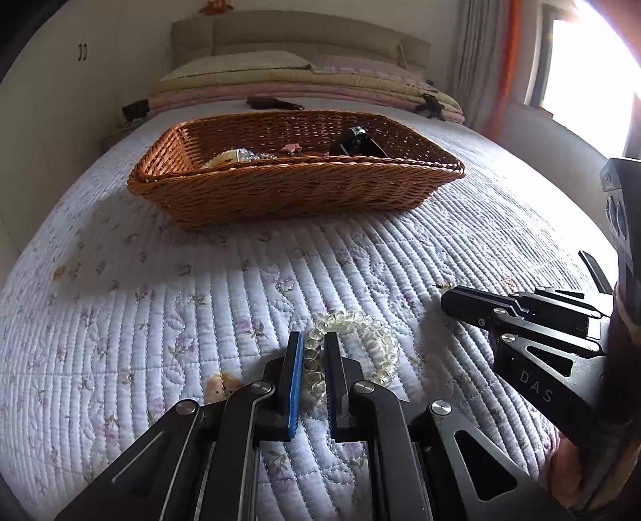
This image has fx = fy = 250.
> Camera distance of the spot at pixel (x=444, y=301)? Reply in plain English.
Approximately 151mm.
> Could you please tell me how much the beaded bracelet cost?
Can't tell from the photo
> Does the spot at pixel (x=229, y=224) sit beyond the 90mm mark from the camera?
yes
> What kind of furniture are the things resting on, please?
A bed
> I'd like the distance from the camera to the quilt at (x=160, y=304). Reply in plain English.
About 135mm from the camera.
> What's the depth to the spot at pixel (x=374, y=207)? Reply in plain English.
It's 220mm away.
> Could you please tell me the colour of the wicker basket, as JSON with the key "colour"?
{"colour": "brown"}
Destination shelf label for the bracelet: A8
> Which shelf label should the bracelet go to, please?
A8
